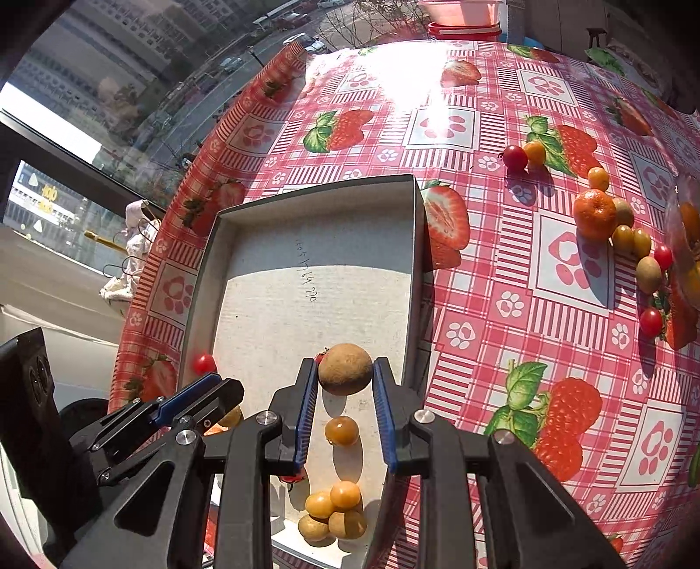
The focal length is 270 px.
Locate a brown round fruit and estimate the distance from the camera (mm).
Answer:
(345,367), 112 mm

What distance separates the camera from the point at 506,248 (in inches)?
6.52

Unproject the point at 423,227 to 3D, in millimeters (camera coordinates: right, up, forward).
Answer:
(61, 54, 193)

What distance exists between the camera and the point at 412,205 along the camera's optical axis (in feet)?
0.62

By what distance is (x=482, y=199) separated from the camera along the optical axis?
0.18m

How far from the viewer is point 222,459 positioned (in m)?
0.07

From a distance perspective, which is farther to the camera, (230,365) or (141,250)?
(141,250)

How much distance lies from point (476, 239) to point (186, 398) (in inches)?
9.02

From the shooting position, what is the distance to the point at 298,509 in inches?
6.72

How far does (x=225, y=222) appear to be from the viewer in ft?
0.86

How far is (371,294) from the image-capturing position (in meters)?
0.20

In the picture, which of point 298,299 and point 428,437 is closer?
point 428,437

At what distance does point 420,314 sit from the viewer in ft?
0.59

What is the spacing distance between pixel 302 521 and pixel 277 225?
0.855 feet

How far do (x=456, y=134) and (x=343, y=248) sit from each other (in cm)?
15.8

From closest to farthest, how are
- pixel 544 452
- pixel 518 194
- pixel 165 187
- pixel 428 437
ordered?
pixel 428 437, pixel 544 452, pixel 518 194, pixel 165 187

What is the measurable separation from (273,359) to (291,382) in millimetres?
27

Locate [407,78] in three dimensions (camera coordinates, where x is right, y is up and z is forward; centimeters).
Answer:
(8.4, 28.6, 25.5)
